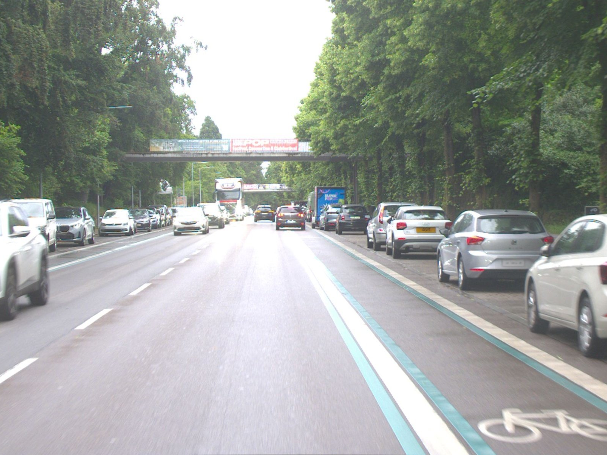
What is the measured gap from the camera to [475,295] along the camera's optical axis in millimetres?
21450

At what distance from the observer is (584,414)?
9.55 metres

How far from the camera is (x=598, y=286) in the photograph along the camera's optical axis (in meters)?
12.9

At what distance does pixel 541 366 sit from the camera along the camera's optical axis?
40.2 ft

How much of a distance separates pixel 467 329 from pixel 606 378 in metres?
4.27

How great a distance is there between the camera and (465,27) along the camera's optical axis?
33.6 m

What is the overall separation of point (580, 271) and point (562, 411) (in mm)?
4262

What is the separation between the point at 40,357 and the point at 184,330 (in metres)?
2.99

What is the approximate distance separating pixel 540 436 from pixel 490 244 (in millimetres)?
14337

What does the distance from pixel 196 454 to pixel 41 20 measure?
34.0 meters

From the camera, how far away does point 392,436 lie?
851cm

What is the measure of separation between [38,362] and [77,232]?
42.0 m

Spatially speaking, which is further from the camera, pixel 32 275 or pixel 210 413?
pixel 32 275

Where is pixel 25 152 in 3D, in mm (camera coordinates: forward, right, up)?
(53988, -11564, 3077)

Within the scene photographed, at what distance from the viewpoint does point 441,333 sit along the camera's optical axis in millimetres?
15207

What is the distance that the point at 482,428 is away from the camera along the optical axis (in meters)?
8.89

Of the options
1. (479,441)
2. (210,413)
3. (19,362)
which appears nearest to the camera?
(479,441)

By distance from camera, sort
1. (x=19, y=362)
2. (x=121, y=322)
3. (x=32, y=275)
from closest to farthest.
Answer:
(x=19, y=362)
(x=121, y=322)
(x=32, y=275)

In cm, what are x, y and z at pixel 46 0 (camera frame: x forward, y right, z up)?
(4063, -805, 706)

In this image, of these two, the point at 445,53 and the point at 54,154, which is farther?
the point at 54,154

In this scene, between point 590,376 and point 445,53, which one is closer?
point 590,376

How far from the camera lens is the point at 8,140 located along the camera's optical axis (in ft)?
175

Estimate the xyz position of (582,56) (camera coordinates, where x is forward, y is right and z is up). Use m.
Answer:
(27.23, 5.83, 3.56)
